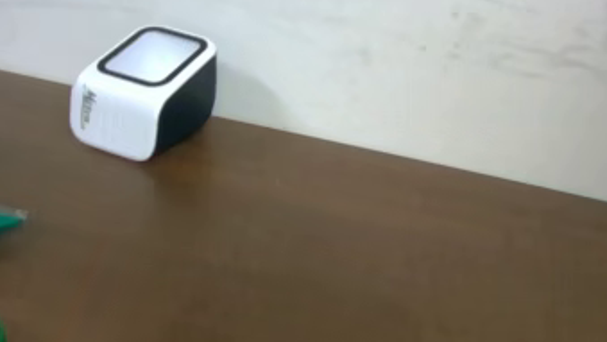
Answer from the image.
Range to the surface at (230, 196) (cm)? 50.6 cm
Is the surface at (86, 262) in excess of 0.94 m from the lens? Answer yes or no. no
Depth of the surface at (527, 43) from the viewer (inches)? 21.9 in
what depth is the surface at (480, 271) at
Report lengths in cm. 44.4 cm
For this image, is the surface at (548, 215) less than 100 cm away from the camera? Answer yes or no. yes
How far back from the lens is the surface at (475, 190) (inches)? 22.7 in
